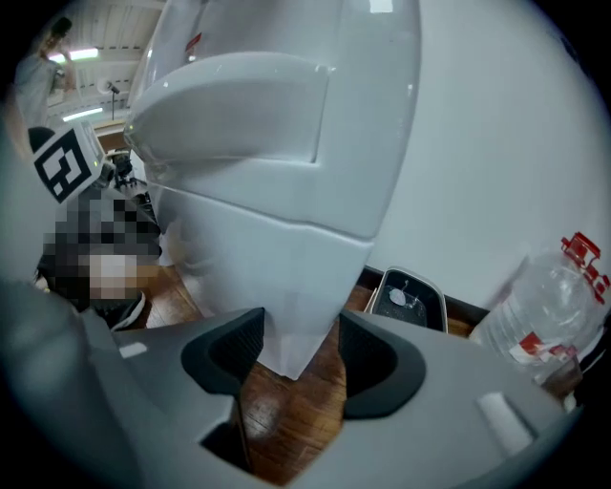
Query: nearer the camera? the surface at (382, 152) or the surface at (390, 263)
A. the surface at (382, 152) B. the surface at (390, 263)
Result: A
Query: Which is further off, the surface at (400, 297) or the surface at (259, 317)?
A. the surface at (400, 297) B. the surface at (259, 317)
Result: A
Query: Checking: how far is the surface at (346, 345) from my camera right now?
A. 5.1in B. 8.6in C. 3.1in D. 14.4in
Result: C
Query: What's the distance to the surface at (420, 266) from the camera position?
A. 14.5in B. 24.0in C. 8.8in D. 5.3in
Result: A
